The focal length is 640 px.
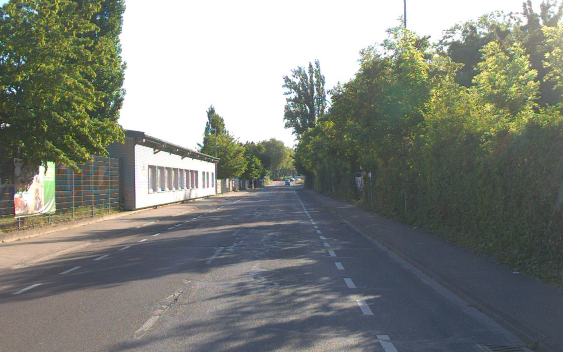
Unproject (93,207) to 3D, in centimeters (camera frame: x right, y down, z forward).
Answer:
(-788, 126, 2727)

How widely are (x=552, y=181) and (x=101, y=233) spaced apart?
14168 millimetres

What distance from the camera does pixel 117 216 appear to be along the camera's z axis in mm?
28661

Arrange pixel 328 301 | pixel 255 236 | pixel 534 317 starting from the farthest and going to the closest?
pixel 255 236 → pixel 328 301 → pixel 534 317

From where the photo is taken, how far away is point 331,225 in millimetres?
21743

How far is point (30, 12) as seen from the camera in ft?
63.0

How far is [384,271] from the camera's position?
35.5 feet

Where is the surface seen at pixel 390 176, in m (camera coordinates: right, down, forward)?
(4.48, 0.00, 26.41)

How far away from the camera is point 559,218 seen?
10.2 metres

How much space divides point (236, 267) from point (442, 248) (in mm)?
4993

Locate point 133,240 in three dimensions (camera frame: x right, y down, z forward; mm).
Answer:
(-3988, 1668, 17452)

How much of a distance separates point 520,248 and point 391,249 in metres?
3.30

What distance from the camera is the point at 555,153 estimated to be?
9990mm

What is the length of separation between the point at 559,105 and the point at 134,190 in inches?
1008

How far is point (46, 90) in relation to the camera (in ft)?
69.3

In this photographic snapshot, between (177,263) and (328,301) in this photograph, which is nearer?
(328,301)

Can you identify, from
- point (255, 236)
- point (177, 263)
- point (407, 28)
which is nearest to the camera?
point (177, 263)

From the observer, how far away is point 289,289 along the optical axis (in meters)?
9.06

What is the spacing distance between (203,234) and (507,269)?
968 cm

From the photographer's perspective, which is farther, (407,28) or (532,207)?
(407,28)

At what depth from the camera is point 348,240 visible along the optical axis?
53.3ft

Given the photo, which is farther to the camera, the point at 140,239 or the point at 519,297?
the point at 140,239

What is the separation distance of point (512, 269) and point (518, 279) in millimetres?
1027
